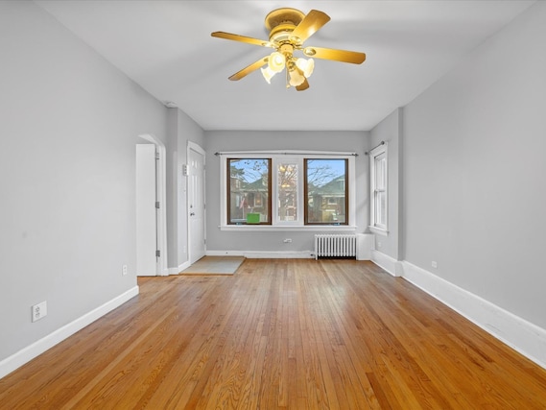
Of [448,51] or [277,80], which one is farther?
[277,80]

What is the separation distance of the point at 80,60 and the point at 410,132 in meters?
4.17

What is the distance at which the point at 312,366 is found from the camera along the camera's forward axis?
2.15 m

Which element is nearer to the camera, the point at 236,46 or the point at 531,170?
the point at 531,170

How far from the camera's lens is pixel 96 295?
3.16 meters

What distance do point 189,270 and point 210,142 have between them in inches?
107

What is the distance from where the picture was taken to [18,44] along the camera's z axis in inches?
89.7

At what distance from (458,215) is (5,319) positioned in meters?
4.05

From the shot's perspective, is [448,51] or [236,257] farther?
[236,257]

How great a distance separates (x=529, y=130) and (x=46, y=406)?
375cm

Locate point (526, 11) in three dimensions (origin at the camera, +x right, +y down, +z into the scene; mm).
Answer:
(1980, -1514, 2301)

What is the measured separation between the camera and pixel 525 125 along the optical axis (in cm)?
233

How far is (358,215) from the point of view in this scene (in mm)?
6345

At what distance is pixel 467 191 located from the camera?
10.1 ft

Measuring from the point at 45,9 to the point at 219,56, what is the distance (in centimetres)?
142

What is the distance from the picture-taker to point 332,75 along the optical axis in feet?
11.8

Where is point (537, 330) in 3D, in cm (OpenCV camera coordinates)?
(197, 93, 219)

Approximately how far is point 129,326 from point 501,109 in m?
3.90

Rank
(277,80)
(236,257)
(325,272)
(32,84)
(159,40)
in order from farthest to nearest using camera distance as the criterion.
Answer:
(236,257)
(325,272)
(277,80)
(159,40)
(32,84)

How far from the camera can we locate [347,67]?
3363 mm

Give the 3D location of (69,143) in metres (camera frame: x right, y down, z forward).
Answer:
(-1.80, -0.55, 2.79)

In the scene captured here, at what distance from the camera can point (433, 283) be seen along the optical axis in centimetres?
374

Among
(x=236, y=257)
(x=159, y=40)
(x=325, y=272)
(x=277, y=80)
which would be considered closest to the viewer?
(x=159, y=40)
